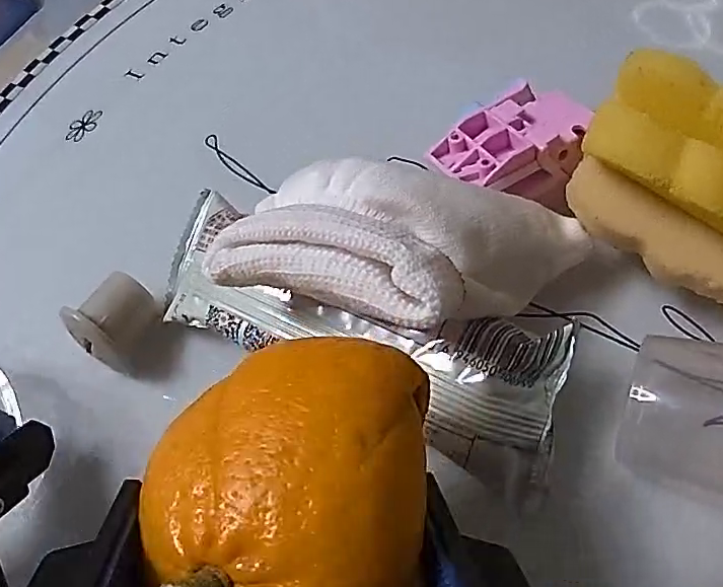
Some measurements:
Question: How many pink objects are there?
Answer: One

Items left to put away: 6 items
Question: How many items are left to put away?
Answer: There are 6 items left to put away.

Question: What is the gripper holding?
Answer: An orange fruit

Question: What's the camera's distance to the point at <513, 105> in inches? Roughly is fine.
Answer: 7 in

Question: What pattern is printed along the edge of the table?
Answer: Black and white checks

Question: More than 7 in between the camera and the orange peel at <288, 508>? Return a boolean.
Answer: false

